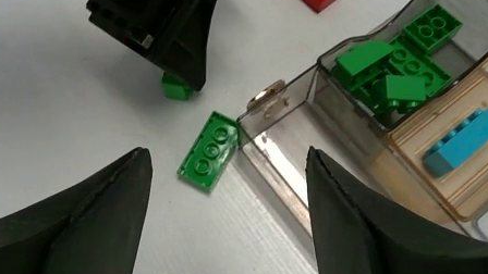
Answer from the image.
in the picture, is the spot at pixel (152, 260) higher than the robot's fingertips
No.
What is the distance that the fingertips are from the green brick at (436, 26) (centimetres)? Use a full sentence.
Right now, the green brick at (436, 26) is 32.8 cm from the gripper tips.
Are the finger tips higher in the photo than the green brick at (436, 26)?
No.
